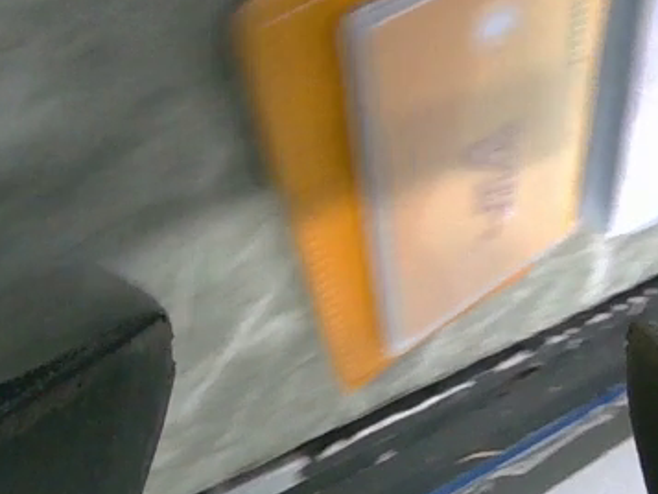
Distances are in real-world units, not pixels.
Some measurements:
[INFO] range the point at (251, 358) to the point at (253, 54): 78 mm.
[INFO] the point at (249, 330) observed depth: 172 mm.
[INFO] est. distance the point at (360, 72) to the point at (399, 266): 50 mm.
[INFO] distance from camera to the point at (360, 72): 128 mm.
